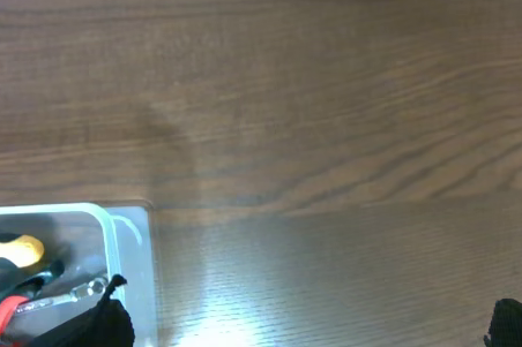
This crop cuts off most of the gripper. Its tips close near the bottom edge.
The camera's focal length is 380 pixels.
the screwdriver at <4, 251> lateral displacement from the gripper axis (centimetres; positive means right) = -26.0
range to the container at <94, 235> from gripper tips (centimetres) = 32.2
